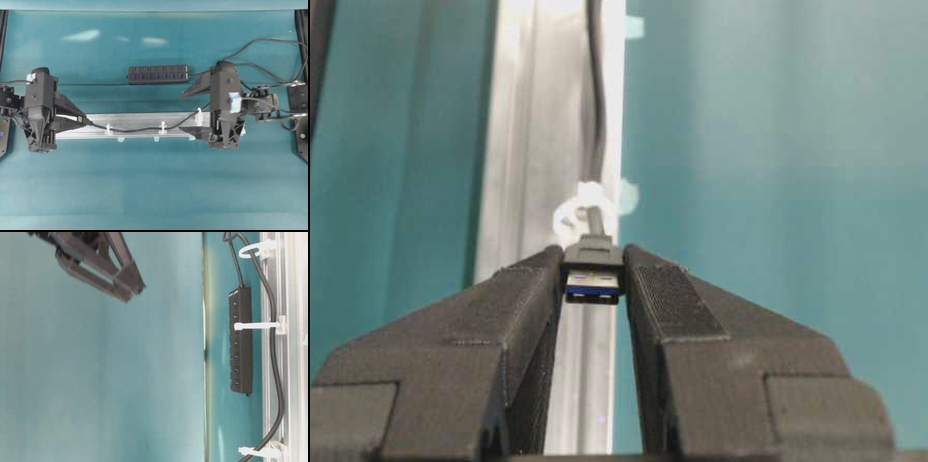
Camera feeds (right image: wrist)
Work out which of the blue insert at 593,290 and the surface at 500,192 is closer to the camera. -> Pretty sure it's the blue insert at 593,290.
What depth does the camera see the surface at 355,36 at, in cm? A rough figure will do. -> About 33 cm.
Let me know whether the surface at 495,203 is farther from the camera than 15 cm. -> yes
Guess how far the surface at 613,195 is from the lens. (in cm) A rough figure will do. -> Approximately 31 cm.
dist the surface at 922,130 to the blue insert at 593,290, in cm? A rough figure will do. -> approx 25 cm
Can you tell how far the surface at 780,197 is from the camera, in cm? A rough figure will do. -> 32 cm.
